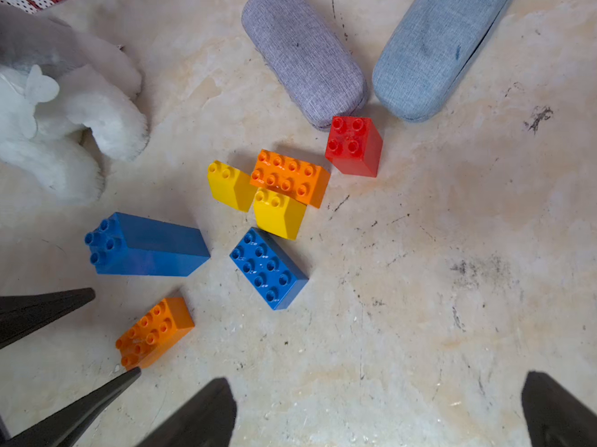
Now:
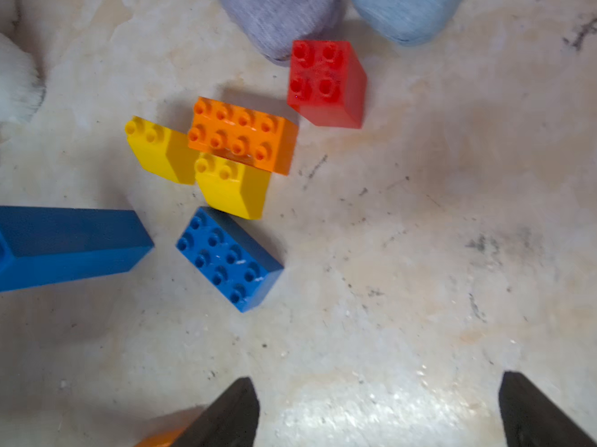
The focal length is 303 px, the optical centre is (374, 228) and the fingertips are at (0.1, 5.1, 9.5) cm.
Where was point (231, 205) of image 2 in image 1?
[275, 227]
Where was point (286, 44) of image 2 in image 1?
[327, 117]
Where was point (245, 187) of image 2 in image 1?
[288, 214]
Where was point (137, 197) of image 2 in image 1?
[203, 219]
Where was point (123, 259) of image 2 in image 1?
[187, 264]
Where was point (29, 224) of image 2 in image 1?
[137, 228]
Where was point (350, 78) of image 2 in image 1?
[369, 142]
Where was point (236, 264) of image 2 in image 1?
[273, 271]
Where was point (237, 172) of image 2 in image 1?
[283, 202]
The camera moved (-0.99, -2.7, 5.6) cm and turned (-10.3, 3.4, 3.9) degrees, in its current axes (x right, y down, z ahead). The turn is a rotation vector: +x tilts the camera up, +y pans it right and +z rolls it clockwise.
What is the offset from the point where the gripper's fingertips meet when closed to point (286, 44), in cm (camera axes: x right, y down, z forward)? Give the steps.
Match in image 1: (327, 117)
Lens distortion: small
Without the rotation = (327, 117) rotated by (10.3, -3.4, -3.9) degrees = (293, 53)
Parallax in y = 53 - 44 = 9 px, too small to triangulate
Depth ≈ 17.4 cm
Right of the camera ≈ -5.1 cm
Down from the camera ≈ -9.9 cm
Offset = (right, down, depth) - fingertips = (-5.1, -9.9, 17.4) - (0.1, 5.1, 9.5) = (-5.2, -15.0, 7.9) cm
Between the fingers? no
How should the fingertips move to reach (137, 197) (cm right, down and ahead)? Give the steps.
Match in image 1: (203, 219)
Lens distortion: small
Without the rotation = (203, 219) rotated by (10.3, -3.4, -3.9) degrees = (173, 175)
Parallax in x = 173 - 137 = 36 px
Pixels from centre = 173 - 374 = -201 px
Depth = (focal length * move right - pixels from centre * move ahead) / parallax = (303 * (-0.99) - (-201) * 5.6) / 36 = (-299.97 - (-1125.6)) / 36 = 825.63 / 36 = 22.9 cm
Right of the camera = (x - centre x) * depth / focal length = (137 - 374) * 22.9 / 303 = -17.9 cm
Down from the camera = (y - centre y) * depth / focal length = (197 - 228) * 22.9 / 303 = -2.3 cm
Offset = (right, down, depth) - fingertips = (-17.9, -2.3, 22.9) - (0.1, 5.1, 9.5) = (-18.0, -7.4, 13.4) cm
Between the fingers? no
